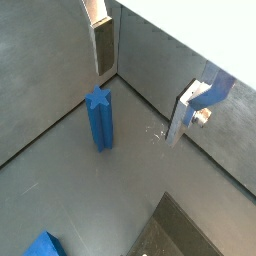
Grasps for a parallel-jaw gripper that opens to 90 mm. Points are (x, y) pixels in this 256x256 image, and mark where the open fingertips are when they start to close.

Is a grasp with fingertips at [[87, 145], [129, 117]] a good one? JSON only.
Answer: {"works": false, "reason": "slips"}

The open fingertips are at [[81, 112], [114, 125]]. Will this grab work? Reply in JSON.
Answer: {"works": true}

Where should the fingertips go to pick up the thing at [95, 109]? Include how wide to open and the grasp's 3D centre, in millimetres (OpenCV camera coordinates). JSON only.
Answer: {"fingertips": [[82, 118], [118, 109]], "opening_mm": 65, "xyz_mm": [-43, -20, 279]}

